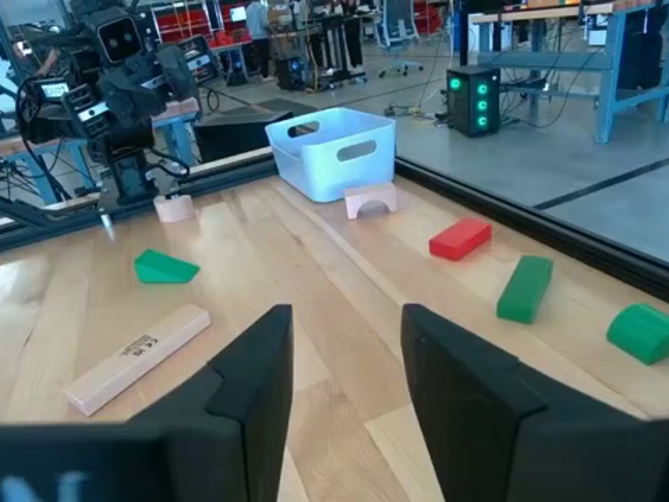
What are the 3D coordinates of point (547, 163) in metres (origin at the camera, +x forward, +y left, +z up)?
(2.810, -1.288, 0.530)

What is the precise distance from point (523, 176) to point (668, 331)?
2.60 meters

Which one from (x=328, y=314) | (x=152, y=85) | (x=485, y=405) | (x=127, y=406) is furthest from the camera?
(x=152, y=85)

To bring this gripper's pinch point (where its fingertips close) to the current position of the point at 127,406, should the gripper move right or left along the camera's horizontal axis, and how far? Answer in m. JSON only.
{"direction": "left", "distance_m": 0.157}

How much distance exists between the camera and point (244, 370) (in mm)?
70

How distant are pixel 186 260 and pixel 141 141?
10.20 inches

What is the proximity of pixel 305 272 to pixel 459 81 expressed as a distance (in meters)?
3.52

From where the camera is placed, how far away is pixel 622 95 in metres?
3.17

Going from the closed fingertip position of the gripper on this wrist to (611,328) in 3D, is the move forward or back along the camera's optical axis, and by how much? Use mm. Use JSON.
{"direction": "forward", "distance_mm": 208}

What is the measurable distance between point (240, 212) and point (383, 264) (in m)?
0.26

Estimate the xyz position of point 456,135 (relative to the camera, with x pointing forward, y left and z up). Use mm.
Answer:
(3573, -945, 895)

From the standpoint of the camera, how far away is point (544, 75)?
3805 mm

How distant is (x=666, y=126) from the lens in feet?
10.11

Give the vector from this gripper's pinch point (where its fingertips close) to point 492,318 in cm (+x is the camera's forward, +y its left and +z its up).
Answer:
(24.9, -11.8, -3.4)

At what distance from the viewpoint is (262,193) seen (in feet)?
2.26

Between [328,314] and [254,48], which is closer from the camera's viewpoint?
[328,314]

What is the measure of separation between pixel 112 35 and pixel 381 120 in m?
0.36

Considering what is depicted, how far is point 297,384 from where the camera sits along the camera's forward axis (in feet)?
1.06

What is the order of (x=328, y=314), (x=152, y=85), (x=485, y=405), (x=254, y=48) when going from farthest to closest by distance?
1. (x=254, y=48)
2. (x=152, y=85)
3. (x=328, y=314)
4. (x=485, y=405)

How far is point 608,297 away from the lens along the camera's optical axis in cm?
36.2

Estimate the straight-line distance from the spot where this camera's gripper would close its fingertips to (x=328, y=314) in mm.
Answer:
286

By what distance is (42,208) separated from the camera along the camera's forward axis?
2.289 ft

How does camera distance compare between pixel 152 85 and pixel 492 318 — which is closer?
pixel 492 318

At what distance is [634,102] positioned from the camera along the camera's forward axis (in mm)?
3109

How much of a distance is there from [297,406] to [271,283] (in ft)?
0.55

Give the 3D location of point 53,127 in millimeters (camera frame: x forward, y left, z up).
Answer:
(543, 350, 154)

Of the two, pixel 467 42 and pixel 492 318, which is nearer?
pixel 492 318
